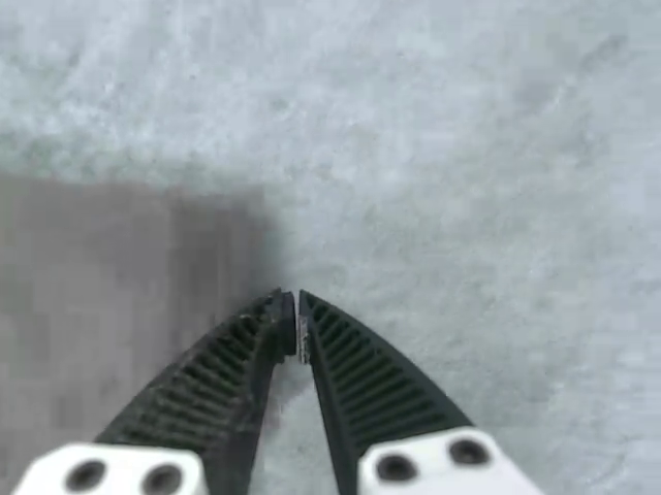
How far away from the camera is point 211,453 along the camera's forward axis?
0.079 metres

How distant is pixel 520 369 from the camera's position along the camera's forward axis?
0.514 feet

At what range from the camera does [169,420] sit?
0.085 m

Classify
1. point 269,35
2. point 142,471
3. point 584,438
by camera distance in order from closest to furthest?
1. point 142,471
2. point 269,35
3. point 584,438

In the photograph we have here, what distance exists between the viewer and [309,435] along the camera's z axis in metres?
0.147

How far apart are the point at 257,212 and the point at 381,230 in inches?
1.43

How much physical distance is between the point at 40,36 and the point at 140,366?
0.088 metres

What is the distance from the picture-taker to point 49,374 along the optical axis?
5.04 inches

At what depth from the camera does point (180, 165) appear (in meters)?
0.124

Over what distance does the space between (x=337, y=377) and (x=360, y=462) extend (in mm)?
23

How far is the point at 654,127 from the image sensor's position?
0.486ft

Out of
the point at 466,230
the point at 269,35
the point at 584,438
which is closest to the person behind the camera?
the point at 269,35

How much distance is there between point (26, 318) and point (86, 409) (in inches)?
1.20

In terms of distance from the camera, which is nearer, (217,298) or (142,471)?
(142,471)

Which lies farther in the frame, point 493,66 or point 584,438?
point 584,438

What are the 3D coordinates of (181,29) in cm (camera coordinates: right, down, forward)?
(-3.6, -5.3, 11.7)

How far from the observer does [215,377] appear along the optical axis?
0.311 ft

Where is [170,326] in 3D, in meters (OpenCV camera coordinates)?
(-0.043, 0.024, 0.132)

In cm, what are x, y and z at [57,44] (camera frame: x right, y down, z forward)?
(-6.4, -4.7, 11.3)

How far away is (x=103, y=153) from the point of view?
120mm

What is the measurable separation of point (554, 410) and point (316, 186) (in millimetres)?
114

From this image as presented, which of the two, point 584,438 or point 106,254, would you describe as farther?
point 584,438

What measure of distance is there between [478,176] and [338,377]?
0.252 feet
